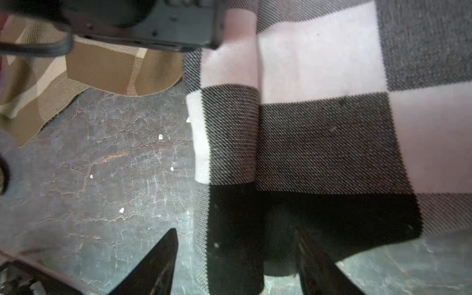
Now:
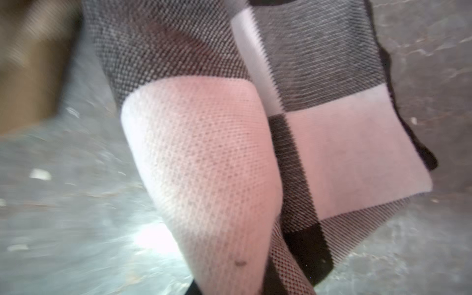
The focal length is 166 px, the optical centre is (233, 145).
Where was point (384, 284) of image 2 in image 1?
out of view
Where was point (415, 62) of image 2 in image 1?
out of view
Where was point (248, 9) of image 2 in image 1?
out of view
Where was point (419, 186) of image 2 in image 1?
out of view
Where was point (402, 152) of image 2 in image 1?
out of view
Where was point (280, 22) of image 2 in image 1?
out of view
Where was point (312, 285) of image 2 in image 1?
on the gripper
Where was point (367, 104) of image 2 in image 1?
out of view
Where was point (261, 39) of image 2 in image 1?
out of view
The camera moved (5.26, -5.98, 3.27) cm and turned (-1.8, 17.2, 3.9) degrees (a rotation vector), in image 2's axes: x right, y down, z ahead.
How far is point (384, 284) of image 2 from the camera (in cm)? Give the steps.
Same point in image 1: out of view, so can't triangulate
Estimated depth: about 14.1 cm
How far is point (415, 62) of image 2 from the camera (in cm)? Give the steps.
Same point in image 1: out of view, so can't triangulate
Estimated depth: about 14.2 cm
